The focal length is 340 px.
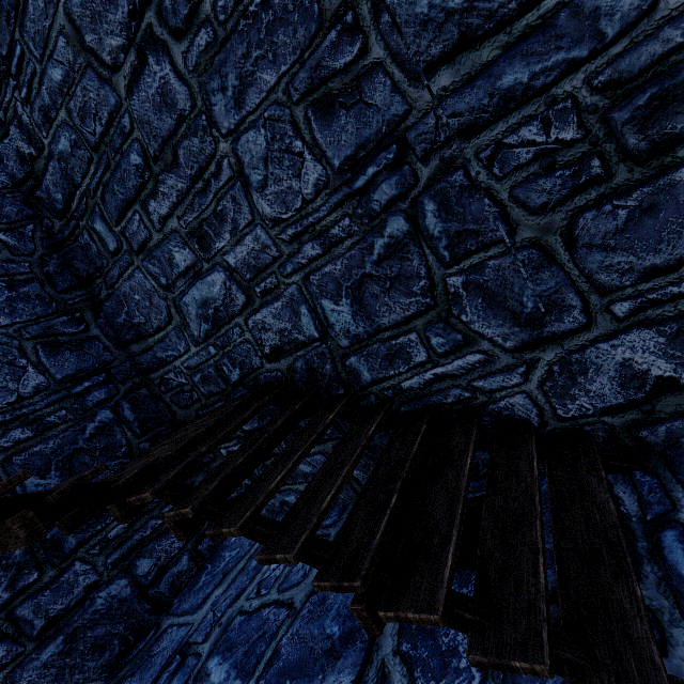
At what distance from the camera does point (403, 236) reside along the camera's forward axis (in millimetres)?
2666

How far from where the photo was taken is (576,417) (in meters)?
2.59

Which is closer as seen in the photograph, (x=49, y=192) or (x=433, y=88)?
(x=433, y=88)

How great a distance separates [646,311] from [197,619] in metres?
4.81

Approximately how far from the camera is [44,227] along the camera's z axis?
4.52 m

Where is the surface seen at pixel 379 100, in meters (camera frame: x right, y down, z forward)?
(0.27, -1.69, 2.40)

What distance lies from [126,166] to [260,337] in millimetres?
2314

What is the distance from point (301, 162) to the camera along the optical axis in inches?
111

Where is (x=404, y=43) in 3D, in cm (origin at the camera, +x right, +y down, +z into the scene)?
(41, -194, 222)

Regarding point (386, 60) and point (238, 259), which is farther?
point (238, 259)

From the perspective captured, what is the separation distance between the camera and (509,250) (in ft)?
7.83

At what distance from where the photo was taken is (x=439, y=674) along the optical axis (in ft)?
6.27

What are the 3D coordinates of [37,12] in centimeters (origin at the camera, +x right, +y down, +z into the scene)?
(-306, -331, 344)

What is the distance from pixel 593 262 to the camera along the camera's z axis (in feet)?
7.23

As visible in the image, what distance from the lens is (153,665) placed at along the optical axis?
3271 mm

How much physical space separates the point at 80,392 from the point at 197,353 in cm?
150

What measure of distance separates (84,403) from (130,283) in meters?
1.58

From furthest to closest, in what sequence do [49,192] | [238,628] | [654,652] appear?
[49,192], [238,628], [654,652]

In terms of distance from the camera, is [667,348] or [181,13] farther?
[181,13]

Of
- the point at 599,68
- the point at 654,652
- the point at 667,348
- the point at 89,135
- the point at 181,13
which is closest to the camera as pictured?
the point at 654,652

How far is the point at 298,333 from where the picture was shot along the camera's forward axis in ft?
11.3

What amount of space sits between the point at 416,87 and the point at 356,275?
1362 mm

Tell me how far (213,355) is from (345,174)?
261cm
